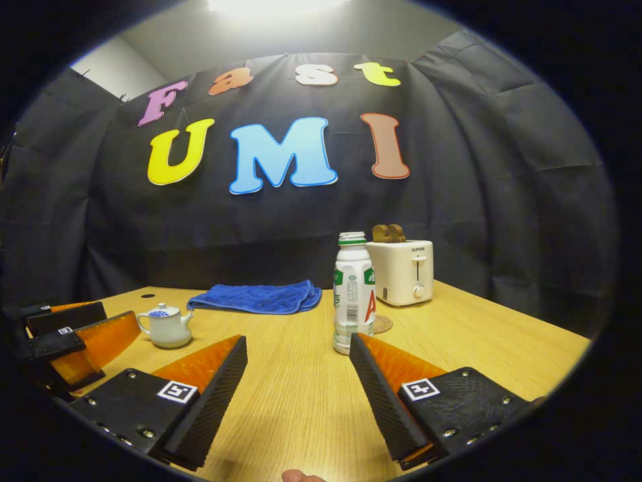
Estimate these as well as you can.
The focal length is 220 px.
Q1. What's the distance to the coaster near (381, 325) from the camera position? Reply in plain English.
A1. The coaster near (381, 325) has a depth from the camera of 14.8 in.

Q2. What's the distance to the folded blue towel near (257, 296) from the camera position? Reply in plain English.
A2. The folded blue towel near (257, 296) has a depth from the camera of 20.2 in.

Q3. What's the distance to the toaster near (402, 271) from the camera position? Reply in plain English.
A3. The toaster near (402, 271) has a depth from the camera of 18.1 in.

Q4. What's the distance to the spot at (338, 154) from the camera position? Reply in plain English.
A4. The spot at (338, 154) has a depth from the camera of 26.9 in.

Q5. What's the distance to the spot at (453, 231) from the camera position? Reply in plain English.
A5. The spot at (453, 231) has a depth from the camera of 27.7 in.

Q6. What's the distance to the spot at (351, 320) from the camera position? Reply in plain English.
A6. The spot at (351, 320) has a depth from the camera of 10.9 in.

